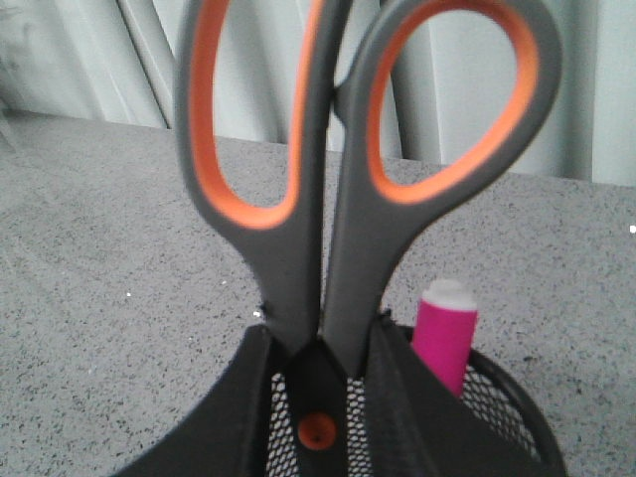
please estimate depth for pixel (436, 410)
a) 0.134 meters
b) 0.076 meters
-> b)
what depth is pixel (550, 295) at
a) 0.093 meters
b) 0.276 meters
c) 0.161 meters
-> b)
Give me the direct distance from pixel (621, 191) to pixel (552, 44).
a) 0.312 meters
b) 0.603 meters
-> a)
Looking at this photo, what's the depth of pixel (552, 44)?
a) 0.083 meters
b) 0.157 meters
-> a)
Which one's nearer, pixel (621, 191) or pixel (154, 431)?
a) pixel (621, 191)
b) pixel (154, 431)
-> b)
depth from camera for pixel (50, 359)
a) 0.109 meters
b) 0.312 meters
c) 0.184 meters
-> b)
